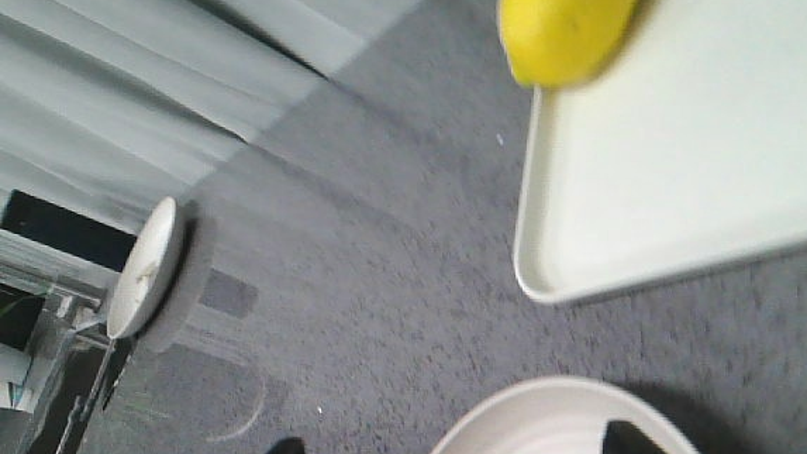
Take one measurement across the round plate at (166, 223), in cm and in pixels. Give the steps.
Physical span ≈ 20.4 cm
Edge pixels: (119, 338), (177, 205)
Apparent span = √((177 - 119)² + (338 - 205)²) = 145 px
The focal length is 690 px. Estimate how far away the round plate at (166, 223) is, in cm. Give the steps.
Distance = focal length × physical span / apparent span = 690 × 20.4 / 145 = 97.1 cm
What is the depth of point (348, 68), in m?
0.69
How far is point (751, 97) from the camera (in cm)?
28.5
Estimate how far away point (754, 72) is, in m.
0.29
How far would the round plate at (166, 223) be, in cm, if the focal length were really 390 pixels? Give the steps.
Distance = focal length × physical span / apparent span = 390 × 20.4 / 145 = 54.9 cm
